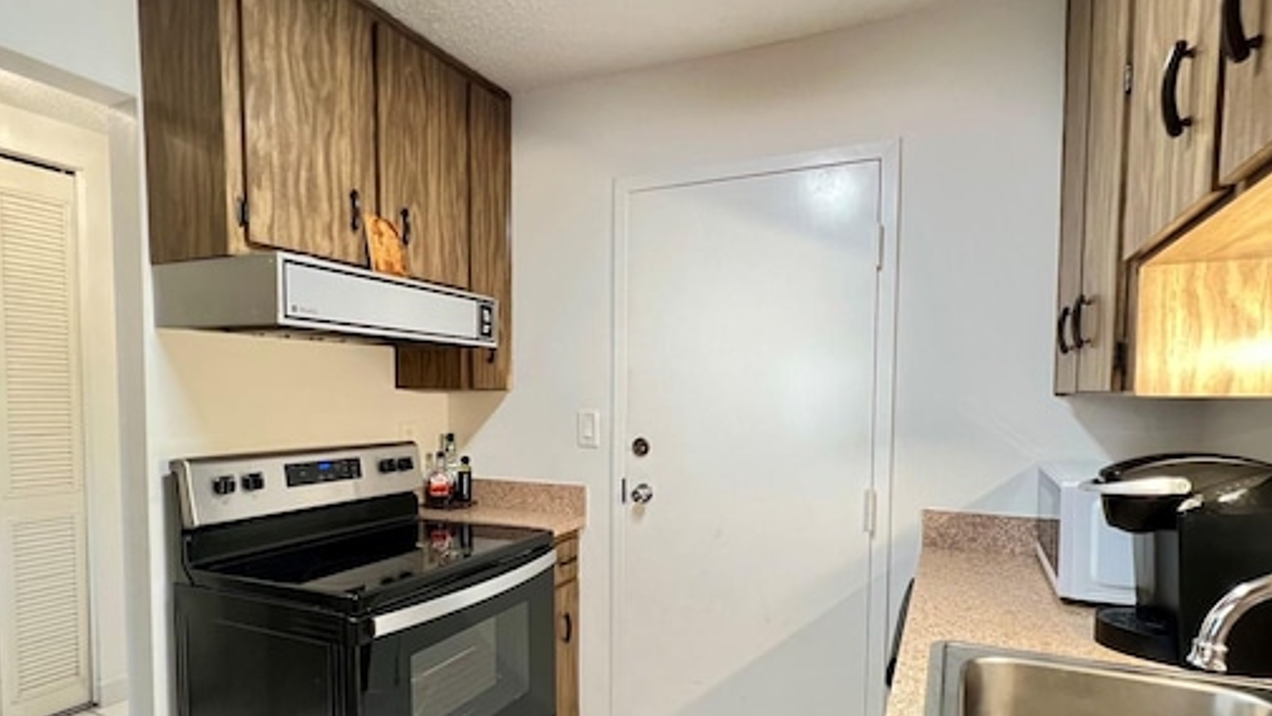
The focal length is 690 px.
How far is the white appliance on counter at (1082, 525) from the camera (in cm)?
141.9
